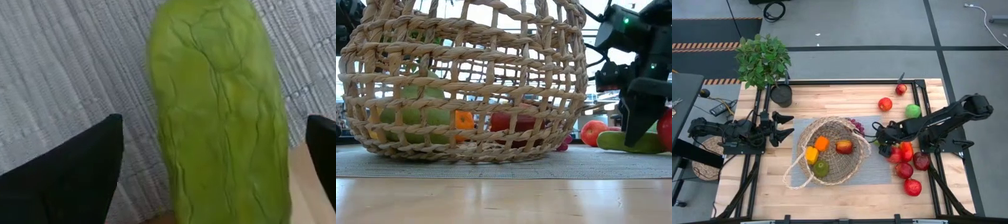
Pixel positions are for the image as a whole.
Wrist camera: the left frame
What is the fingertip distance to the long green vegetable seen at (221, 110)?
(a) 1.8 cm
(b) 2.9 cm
(a)
